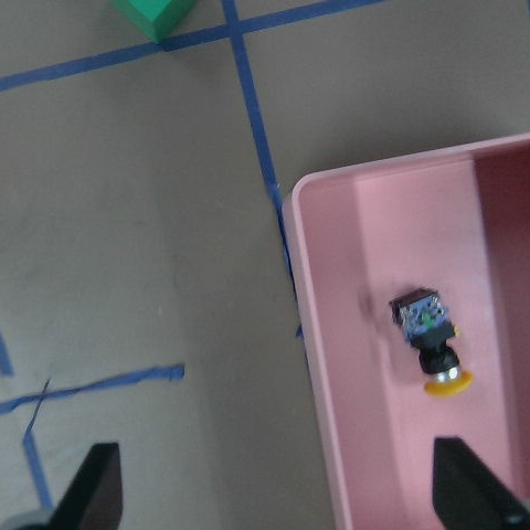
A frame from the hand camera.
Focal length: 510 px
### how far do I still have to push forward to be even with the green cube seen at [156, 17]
7.7 inches

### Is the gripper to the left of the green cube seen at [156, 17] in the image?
No

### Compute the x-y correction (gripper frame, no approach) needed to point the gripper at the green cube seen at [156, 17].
Left 2.6 inches, then up 7.9 inches

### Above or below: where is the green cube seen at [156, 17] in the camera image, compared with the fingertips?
Above

